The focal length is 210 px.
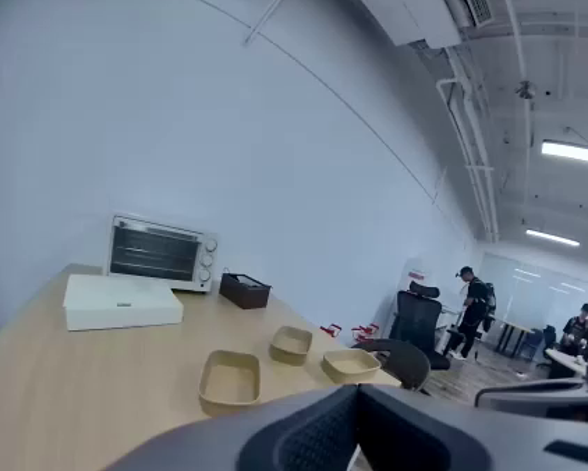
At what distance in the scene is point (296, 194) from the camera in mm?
1362

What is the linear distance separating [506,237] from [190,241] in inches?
232.28

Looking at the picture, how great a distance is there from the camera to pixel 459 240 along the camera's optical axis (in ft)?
10.32

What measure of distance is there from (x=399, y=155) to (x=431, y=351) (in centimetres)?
195.7

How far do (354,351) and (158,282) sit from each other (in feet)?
2.36

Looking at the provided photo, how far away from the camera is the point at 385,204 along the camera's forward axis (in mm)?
1851

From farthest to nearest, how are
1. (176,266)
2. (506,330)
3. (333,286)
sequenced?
(506,330), (333,286), (176,266)

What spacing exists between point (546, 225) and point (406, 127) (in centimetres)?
439.6

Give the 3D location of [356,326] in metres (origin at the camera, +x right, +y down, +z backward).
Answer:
(0.567, 0.870, -1.816)

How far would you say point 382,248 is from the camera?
1.91 metres

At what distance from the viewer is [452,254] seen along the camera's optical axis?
10.055 ft

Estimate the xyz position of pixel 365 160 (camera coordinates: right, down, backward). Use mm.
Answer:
(556, -629, -1654)

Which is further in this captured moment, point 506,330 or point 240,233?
point 506,330

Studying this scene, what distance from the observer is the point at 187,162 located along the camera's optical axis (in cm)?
102.3

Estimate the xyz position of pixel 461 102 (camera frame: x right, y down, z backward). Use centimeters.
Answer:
(162.9, -153.6, -166.1)

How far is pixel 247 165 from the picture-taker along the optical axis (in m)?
1.18

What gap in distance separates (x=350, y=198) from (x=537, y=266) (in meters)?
4.92

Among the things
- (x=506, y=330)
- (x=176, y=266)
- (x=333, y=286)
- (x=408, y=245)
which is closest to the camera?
(x=176, y=266)

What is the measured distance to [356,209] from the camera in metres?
1.66

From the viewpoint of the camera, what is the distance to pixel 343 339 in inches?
56.55

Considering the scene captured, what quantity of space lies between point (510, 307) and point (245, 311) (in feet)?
17.63

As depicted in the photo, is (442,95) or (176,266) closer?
(176,266)
